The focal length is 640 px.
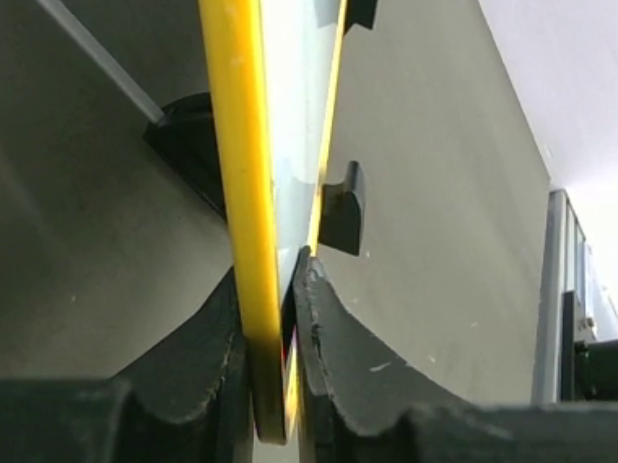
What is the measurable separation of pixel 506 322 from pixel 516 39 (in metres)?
0.410

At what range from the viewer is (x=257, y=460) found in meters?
0.197

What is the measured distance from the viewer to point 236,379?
95mm

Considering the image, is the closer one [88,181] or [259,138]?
[259,138]

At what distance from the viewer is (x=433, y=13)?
0.527m

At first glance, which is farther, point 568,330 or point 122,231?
point 568,330

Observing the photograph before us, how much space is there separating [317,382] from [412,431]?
0.150ft

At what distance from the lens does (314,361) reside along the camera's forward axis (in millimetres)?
91

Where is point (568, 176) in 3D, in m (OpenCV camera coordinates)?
(0.319, -0.069, 0.800)

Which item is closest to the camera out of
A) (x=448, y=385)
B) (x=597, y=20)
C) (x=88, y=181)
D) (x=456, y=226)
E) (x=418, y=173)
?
(x=88, y=181)

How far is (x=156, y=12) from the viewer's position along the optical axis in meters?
0.208

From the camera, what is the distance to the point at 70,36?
0.564ft

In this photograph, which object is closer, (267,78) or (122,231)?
(267,78)

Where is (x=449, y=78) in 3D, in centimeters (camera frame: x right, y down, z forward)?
(11.4, -12.5, 51.7)

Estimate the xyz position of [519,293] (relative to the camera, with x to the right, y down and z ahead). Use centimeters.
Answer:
(16.6, 4.8, 51.8)

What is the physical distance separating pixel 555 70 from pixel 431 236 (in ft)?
1.511

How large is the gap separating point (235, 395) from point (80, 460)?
5.9 centimetres

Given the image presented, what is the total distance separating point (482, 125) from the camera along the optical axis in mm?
567

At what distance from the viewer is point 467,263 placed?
16.64 inches

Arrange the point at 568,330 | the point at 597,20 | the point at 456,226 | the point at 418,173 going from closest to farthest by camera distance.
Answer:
the point at 418,173 < the point at 456,226 < the point at 568,330 < the point at 597,20

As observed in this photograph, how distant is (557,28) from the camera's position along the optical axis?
71.8 centimetres

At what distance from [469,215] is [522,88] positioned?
1.220 ft
